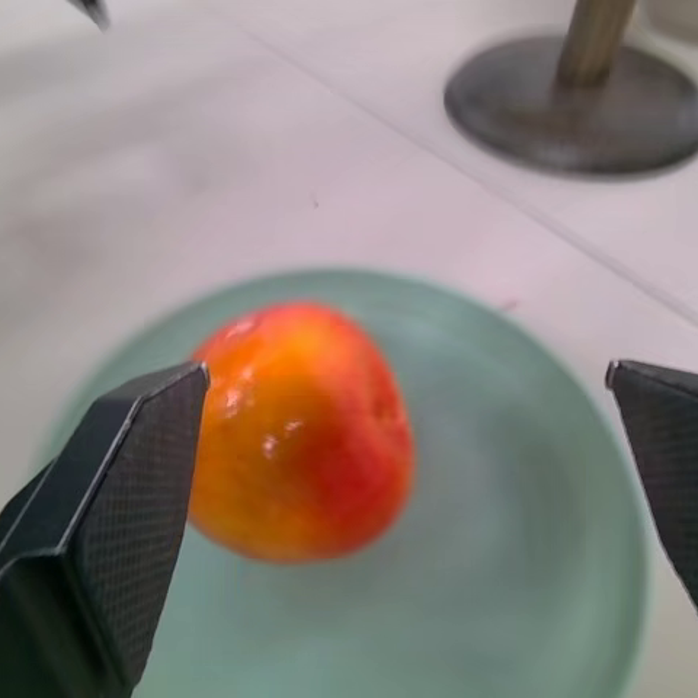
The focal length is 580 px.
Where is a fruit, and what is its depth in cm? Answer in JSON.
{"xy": [306, 450], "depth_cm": 14.5}
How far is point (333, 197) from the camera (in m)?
0.315
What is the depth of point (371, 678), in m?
0.163
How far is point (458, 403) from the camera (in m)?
0.220
